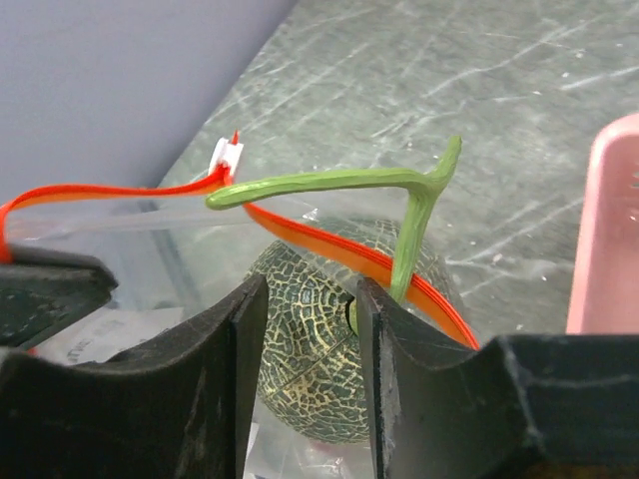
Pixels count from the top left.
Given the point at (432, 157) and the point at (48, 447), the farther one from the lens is the point at (432, 157).
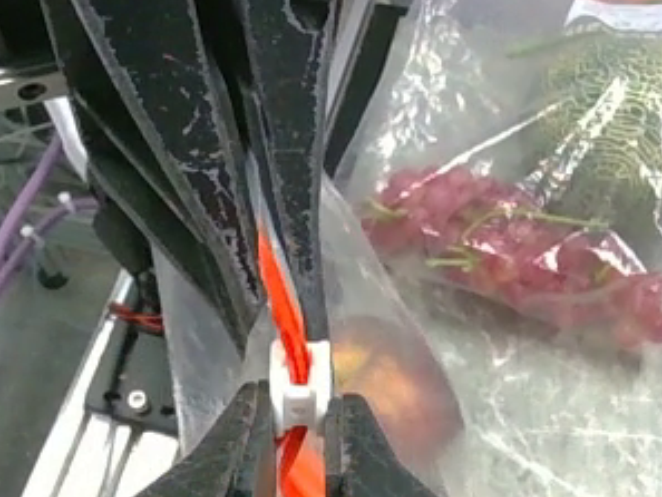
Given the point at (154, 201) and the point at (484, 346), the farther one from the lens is the point at (484, 346).
